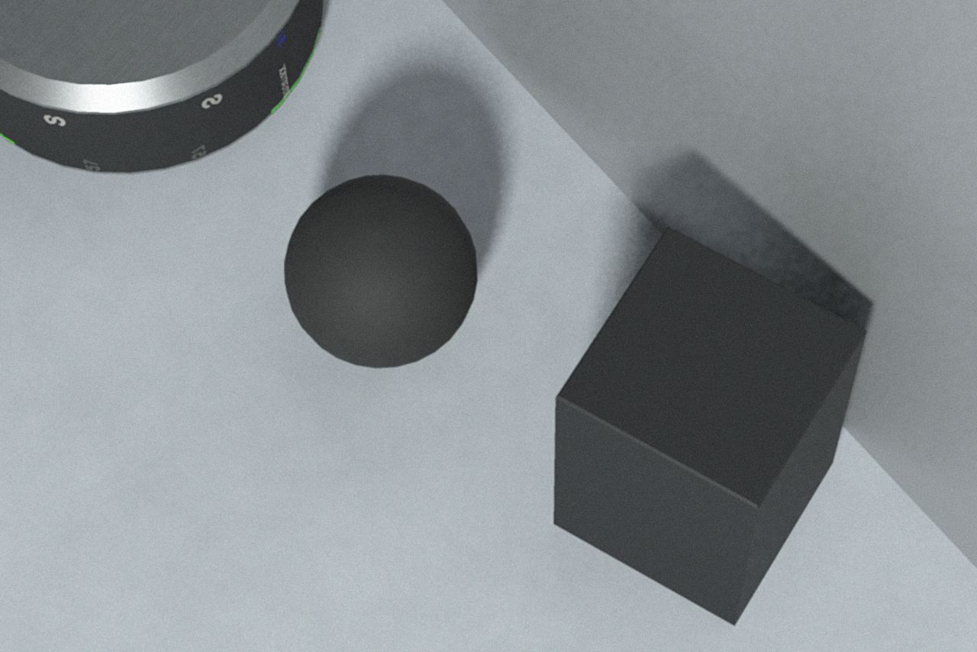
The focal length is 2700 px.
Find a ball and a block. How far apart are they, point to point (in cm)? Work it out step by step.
Ball: pixel (380, 271), depth ≈ 53.4 cm
Block: pixel (701, 423), depth ≈ 49.0 cm
Gap in the image plane ≈ 6.7 cm
Depth gap = 53.4 − 49.0 = 4.4 cm
Total distance = √(gap in the image plane² + depth gap²) = √(6.7² + 4.4²) = 8.0 cm
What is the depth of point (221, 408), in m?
0.56
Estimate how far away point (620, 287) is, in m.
0.57
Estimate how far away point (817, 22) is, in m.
0.46
